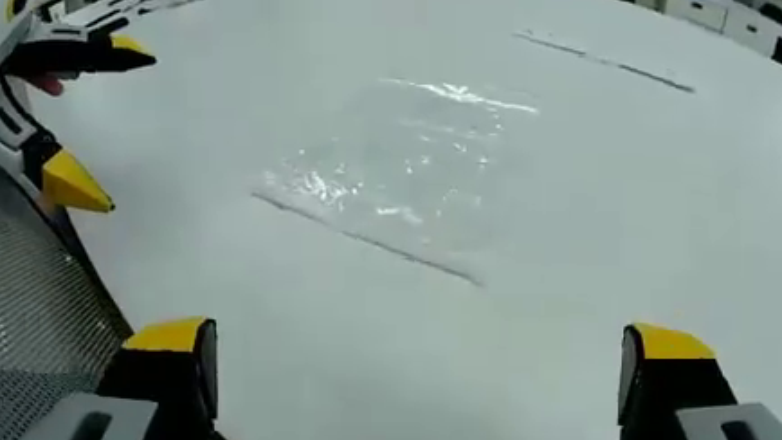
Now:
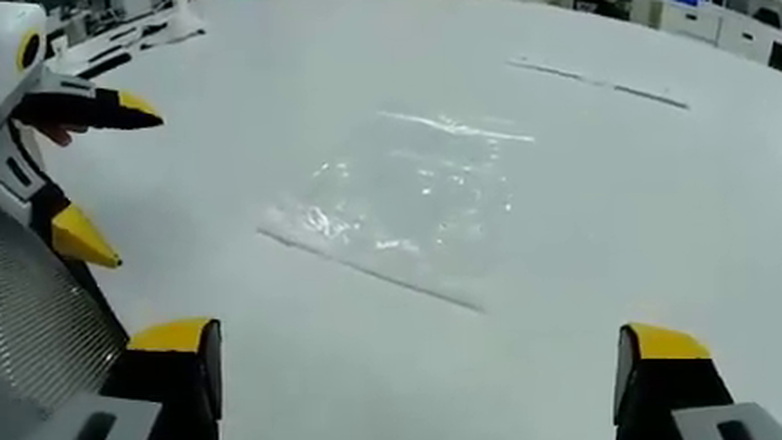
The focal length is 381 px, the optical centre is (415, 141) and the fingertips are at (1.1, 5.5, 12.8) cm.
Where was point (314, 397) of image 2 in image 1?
[308, 372]
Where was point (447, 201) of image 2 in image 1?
[448, 169]
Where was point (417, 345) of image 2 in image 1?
[413, 318]
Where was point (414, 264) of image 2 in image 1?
[412, 233]
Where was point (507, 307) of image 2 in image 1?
[504, 281]
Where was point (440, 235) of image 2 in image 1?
[439, 205]
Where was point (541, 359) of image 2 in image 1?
[540, 339]
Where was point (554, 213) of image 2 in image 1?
[556, 187]
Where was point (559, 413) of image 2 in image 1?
[558, 399]
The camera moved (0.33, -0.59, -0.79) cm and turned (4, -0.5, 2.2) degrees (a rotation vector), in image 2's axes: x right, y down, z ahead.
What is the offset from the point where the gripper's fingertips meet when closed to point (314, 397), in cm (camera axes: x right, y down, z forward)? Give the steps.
In image 1: (308, 372)
Lens distortion: too large to triangulate
Depth by eye ≈ 15.5 cm
Right of the camera ≈ -5.0 cm
Down from the camera ≈ 12.8 cm
Offset = (right, down, depth) - fingertips = (-5.0, 12.8, 15.5) - (1.1, 5.5, 12.8) = (-6.1, 7.3, 2.7) cm
Would closing now pinch that exact spot? no
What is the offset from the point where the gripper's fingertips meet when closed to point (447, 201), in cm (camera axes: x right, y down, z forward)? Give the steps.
In image 1: (448, 169)
Lens distortion: small
With the camera's turn undone = (448, 169) rotated by (-4, 0.5, -2.2) degrees = (453, 195)
Disparity in x = 453 - 447 = 6 px, too small to triangulate
Depth by eye ≈ 29.3 cm
Right of the camera = (x - centre x) · depth / focal length = (447 - 415) · 29.3 / 381 = 2.5 cm
Down from the camera = (y - centre y) · depth / focal length = (201 - 141) · 29.3 / 381 = 4.6 cm
Offset = (right, down, depth) - fingertips = (2.5, 4.6, 29.3) - (1.1, 5.5, 12.8) = (1.4, -0.9, 16.5) cm
Would closing now pinch that exact spot? no
